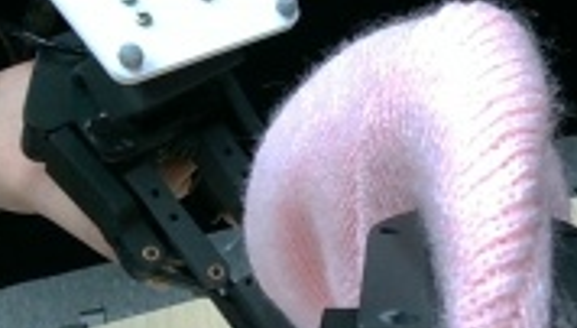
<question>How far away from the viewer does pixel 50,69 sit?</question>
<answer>24.2 cm.</answer>
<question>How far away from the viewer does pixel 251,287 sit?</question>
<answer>24.0 cm.</answer>
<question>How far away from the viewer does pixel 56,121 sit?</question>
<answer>23.9 cm.</answer>
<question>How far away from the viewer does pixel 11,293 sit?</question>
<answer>154.6 cm.</answer>
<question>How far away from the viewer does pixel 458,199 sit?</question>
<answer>8.5 cm.</answer>
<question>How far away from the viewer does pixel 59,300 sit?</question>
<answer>151.0 cm.</answer>
